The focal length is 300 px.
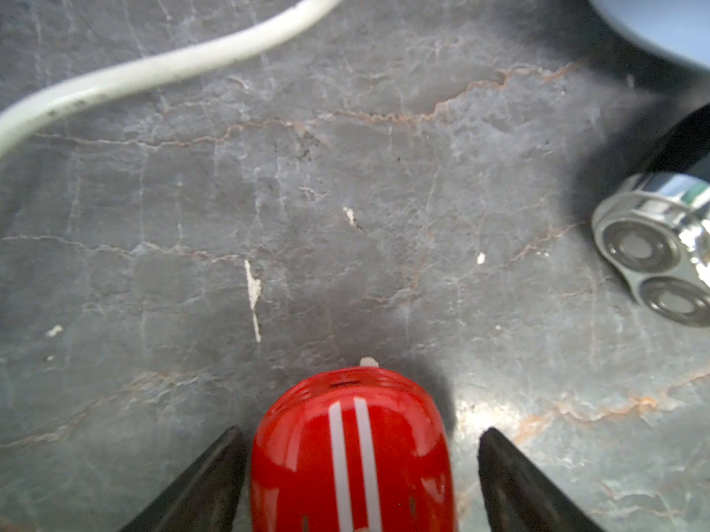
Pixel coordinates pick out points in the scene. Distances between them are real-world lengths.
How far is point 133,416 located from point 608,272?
17.4 cm

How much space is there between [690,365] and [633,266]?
0.187ft

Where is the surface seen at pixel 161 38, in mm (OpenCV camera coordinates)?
(-62, -69, 98)

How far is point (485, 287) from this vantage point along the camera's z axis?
0.108 metres

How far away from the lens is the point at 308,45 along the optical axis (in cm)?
10.3

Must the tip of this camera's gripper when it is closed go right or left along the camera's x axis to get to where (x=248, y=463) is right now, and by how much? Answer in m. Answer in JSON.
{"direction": "left", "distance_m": 0.037}

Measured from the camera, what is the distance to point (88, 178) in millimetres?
95

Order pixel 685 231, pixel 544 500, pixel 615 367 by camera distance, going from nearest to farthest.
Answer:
pixel 544 500 → pixel 685 231 → pixel 615 367

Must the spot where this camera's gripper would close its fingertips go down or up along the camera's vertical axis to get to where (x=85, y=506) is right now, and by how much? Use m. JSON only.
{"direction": "down", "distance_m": 0.018}

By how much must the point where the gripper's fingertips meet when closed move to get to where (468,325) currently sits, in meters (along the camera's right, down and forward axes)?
(0.038, -0.031, 0.012)

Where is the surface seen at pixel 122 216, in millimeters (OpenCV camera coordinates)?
(-73, -15, 96)

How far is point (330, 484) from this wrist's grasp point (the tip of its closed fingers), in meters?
0.024

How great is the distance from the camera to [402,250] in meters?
0.105

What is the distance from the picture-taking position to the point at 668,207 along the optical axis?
85 millimetres

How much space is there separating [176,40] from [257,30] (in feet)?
0.086

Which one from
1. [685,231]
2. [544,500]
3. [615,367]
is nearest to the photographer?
[544,500]

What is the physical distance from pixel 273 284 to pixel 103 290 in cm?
5.1

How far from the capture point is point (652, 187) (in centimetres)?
8.8

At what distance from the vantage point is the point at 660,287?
0.317 ft

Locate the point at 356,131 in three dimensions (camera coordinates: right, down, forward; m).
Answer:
(0.001, -0.044, 0.104)

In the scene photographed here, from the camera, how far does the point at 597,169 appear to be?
113 millimetres

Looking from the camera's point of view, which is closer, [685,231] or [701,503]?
[685,231]

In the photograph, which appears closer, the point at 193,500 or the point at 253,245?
the point at 193,500

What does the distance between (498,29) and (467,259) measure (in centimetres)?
8.2

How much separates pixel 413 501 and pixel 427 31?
14.0 cm

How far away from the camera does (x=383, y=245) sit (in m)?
0.104
